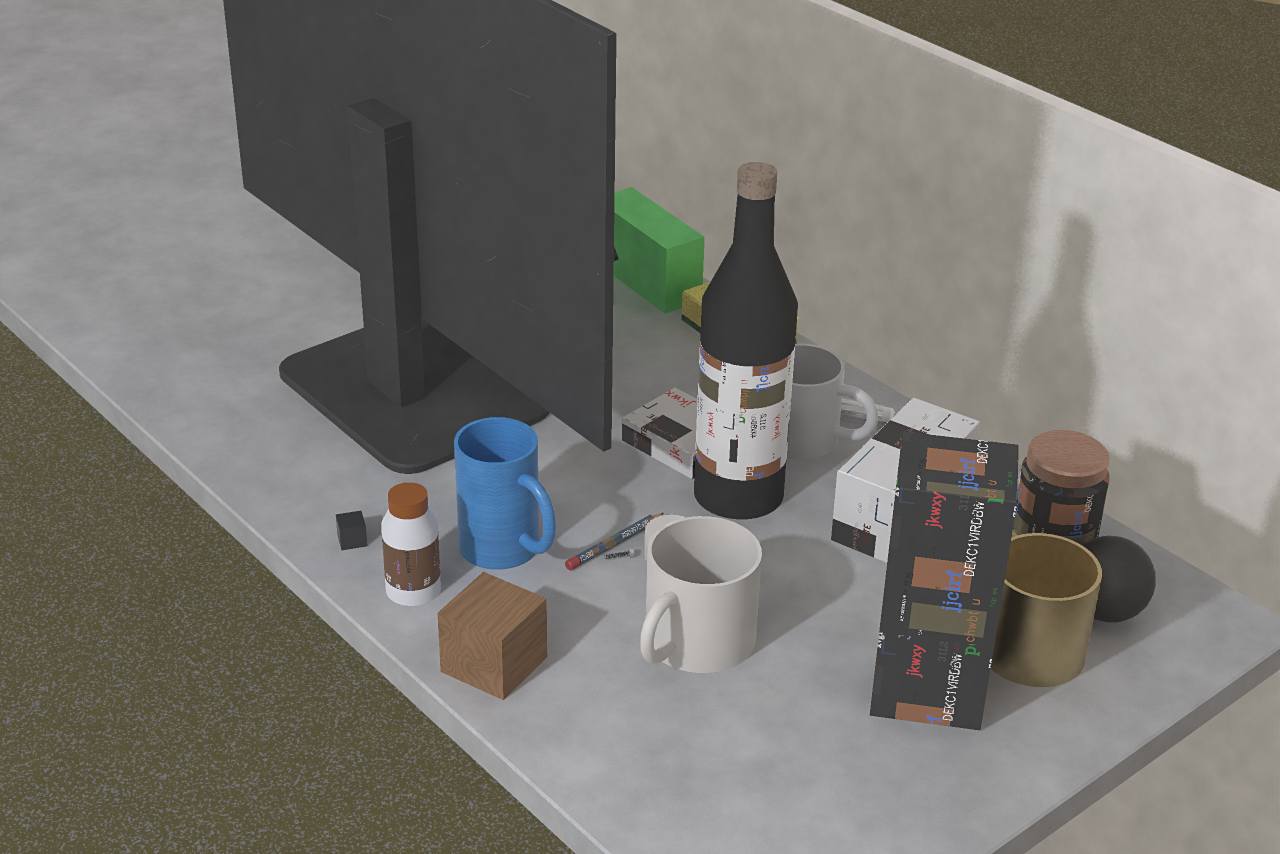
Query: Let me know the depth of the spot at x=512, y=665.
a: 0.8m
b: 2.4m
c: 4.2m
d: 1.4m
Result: d
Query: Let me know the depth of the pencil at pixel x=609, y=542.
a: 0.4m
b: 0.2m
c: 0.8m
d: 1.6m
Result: d
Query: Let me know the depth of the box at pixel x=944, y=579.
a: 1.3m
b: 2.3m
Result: a
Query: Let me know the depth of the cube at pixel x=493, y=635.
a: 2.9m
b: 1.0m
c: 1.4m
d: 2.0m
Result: c
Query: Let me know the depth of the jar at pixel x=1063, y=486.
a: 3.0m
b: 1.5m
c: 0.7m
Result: b
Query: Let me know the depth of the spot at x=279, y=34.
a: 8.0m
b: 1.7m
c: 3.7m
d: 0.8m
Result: b
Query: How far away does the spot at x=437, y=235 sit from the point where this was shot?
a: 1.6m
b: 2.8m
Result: a
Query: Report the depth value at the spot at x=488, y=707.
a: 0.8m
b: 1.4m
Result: b
